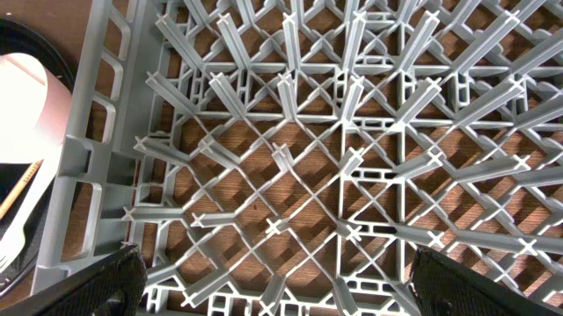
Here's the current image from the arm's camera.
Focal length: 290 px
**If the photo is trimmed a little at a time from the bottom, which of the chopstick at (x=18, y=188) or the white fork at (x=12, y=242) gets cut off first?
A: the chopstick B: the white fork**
B

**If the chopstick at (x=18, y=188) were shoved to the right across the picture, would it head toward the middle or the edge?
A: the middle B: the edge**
A

